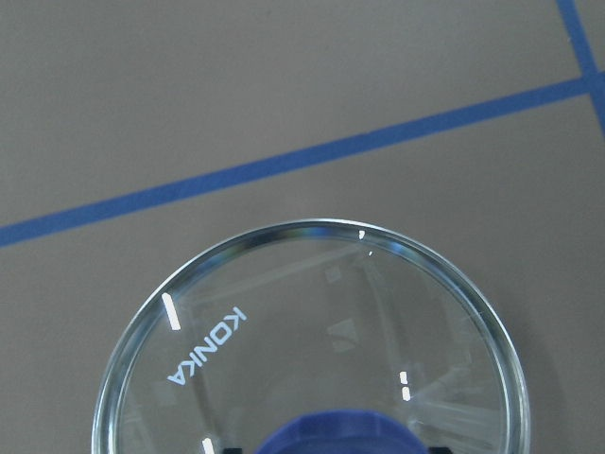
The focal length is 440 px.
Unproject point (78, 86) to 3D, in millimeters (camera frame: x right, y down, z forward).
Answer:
(-116, -74, 227)

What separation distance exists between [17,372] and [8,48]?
0.542 ft

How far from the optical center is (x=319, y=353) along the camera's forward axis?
0.698 ft

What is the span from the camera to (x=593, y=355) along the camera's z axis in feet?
0.76

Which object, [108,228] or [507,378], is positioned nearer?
[507,378]

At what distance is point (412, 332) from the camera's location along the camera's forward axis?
211 millimetres

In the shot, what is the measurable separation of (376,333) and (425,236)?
57mm

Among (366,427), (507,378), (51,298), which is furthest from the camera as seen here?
(51,298)

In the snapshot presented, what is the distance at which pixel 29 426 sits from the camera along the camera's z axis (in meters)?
0.21

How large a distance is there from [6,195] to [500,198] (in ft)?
0.84

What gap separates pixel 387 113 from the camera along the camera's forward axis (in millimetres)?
235

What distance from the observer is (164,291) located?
0.19 m

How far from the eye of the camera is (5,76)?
226mm

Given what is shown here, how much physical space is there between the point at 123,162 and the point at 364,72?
0.444ft

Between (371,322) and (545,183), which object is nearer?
(371,322)

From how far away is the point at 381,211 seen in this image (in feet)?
0.76

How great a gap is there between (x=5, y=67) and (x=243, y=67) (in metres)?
0.12

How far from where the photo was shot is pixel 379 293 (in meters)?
0.21

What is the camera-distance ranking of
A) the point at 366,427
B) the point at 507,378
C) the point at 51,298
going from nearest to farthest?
the point at 366,427 → the point at 507,378 → the point at 51,298

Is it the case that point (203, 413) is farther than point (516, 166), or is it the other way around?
point (516, 166)

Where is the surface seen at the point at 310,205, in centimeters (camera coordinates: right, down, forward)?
(0.4, -1.2, 22.9)

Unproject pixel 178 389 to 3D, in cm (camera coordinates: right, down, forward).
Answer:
(-5.6, 7.2, 19.7)

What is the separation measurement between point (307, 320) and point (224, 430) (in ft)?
0.20
